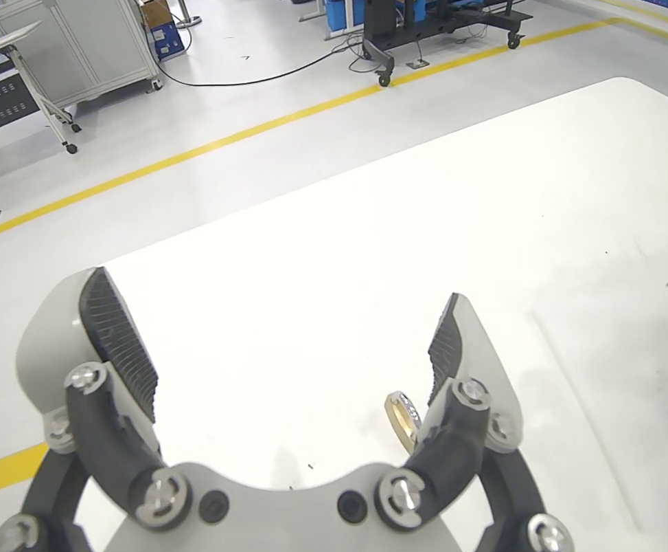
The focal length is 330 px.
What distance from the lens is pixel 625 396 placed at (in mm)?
302

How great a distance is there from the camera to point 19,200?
70.17 inches

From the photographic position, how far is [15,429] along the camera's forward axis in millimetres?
966

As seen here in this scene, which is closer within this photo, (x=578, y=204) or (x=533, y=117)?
(x=578, y=204)

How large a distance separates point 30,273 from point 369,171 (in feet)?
5.870

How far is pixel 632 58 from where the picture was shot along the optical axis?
6.901ft

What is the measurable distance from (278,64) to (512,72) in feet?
5.601

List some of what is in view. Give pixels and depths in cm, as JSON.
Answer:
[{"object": "table", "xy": [344, 249], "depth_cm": 41.7}]

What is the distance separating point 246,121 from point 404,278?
6.838ft

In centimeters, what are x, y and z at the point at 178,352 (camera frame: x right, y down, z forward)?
(-17.2, 8.4, 34.2)

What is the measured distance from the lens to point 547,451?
282mm

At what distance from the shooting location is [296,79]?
2398 millimetres

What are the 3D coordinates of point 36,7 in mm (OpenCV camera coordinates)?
(-2054, -1889, 1885)

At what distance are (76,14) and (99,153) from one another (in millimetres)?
1101

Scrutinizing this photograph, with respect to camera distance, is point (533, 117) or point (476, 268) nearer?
point (476, 268)

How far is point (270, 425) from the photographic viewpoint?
0.980 feet

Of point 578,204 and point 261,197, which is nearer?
point 578,204

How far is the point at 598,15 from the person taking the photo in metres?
2.529
